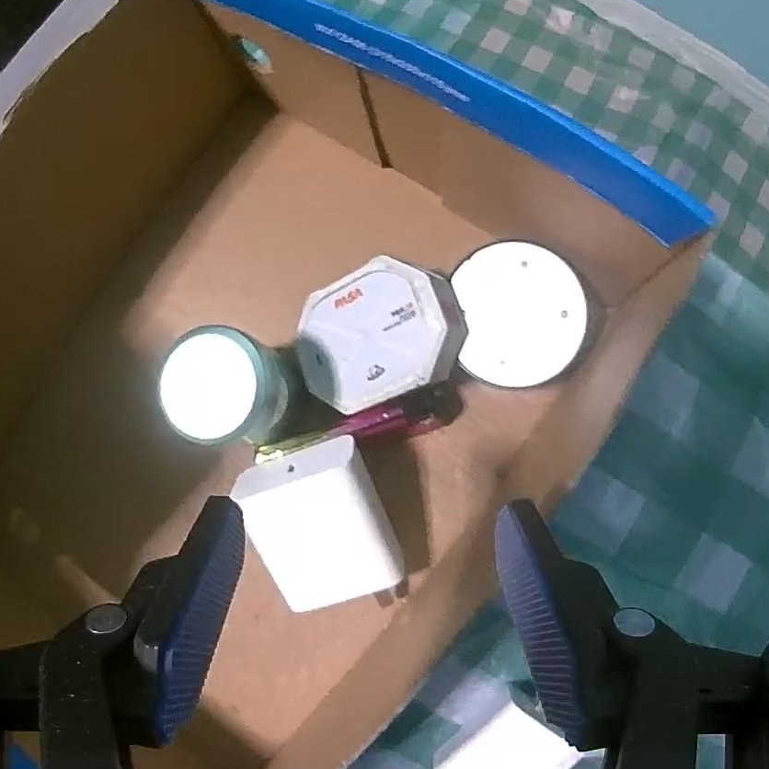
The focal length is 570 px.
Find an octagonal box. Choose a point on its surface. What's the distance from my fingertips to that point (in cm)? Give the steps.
Where the fingertips would meet: pixel (372, 525), depth ~ 12.9 cm
Octagonal box: pixel (378, 345), depth ~ 21.7 cm
Ahead = object depth - fingertip depth = 21.7 - 12.9 = 8.8 cm
Right of the fingertips ~ 0.3 cm
Down from the fingertips ~ -4.5 cm
Distance = sqrt(ahead**2 + right**2 + down**2) = sqrt(8.8**2 + 0.3**2 + (-4.5)**2) = 9.9 cm
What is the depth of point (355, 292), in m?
0.22
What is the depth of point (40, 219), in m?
0.21
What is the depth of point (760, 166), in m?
0.54
